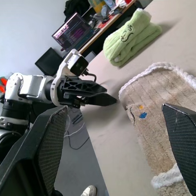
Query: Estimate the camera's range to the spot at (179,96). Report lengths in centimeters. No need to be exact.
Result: The depth is 21 cm.
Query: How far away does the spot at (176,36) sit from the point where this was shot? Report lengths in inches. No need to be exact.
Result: That's 13 in.
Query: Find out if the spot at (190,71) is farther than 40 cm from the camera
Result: no
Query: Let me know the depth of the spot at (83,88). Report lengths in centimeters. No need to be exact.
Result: Close to 29 cm.
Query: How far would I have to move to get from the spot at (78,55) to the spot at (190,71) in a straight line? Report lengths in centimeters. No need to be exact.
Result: Estimated: 21 cm.
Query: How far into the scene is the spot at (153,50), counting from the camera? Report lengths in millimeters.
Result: About 359 mm from the camera.
